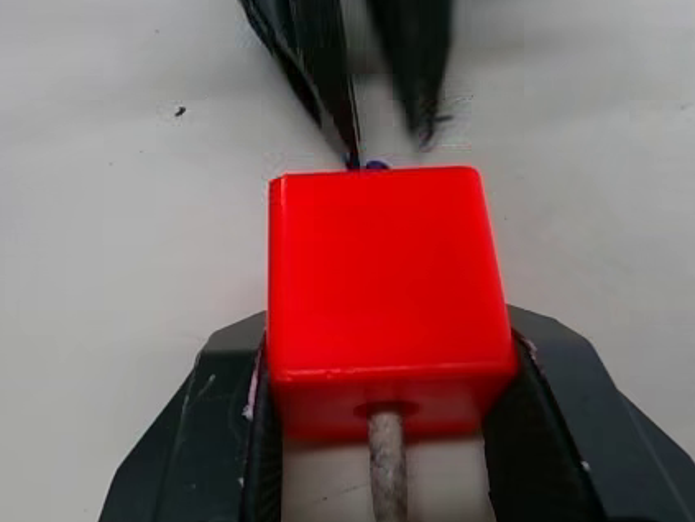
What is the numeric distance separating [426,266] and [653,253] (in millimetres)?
44

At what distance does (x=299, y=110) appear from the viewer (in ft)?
0.393

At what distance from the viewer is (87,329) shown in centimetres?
9.9

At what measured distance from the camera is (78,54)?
5.09 inches

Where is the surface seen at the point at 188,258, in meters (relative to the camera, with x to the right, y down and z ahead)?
(-0.026, 0.000, 0.105)

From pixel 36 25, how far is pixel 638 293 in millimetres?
128

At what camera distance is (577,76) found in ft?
0.400

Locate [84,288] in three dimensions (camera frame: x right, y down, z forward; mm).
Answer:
(-43, 4, 102)

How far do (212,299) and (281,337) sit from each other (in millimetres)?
29

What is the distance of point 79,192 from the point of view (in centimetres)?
11.2

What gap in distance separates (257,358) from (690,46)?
105 mm

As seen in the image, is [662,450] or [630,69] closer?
[662,450]

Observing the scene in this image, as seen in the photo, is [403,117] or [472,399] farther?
[403,117]

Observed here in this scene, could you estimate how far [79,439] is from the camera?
0.295 feet

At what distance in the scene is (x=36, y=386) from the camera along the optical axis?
0.094 metres

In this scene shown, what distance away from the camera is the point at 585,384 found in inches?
2.75

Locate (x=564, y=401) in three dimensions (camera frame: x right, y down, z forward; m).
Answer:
(0.022, 0.015, 0.068)

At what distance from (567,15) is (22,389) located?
119mm

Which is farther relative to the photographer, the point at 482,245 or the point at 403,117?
the point at 403,117

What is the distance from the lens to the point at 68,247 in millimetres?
107

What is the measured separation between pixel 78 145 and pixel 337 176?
0.190ft

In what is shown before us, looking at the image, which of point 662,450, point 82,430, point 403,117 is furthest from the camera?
point 403,117

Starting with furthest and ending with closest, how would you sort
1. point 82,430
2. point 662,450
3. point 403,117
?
point 403,117 > point 82,430 > point 662,450
